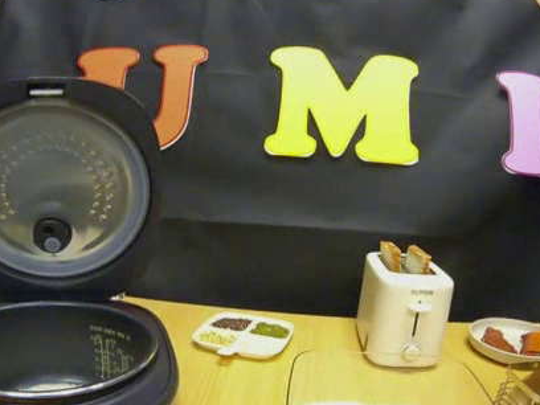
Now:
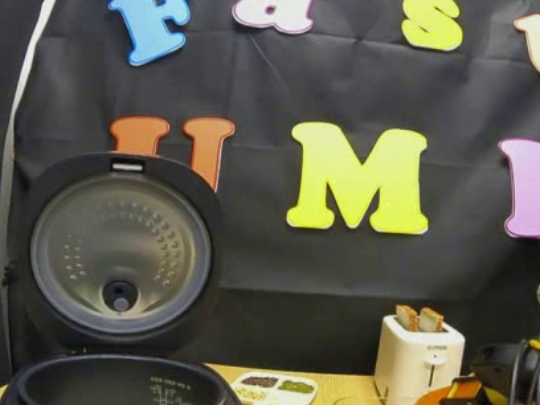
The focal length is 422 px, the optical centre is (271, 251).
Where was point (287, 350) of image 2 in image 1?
[264, 288]
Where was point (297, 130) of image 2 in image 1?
[276, 55]
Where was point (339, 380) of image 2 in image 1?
[318, 323]
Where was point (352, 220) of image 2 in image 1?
[336, 148]
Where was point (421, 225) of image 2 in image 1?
[411, 156]
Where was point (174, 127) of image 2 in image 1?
[144, 56]
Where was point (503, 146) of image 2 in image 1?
[502, 79]
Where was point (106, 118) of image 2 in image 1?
[74, 51]
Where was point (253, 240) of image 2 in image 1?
[227, 169]
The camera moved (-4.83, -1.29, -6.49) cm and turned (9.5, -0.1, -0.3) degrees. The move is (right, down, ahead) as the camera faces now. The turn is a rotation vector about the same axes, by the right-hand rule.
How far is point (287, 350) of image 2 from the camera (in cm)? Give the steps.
Match in image 1: (264, 288)
Lens distortion: too large to triangulate
Depth ≈ 98.5 cm
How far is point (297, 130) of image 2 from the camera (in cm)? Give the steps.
Match in image 1: (276, 55)
Lens distortion: too large to triangulate
Depth ≈ 98.6 cm
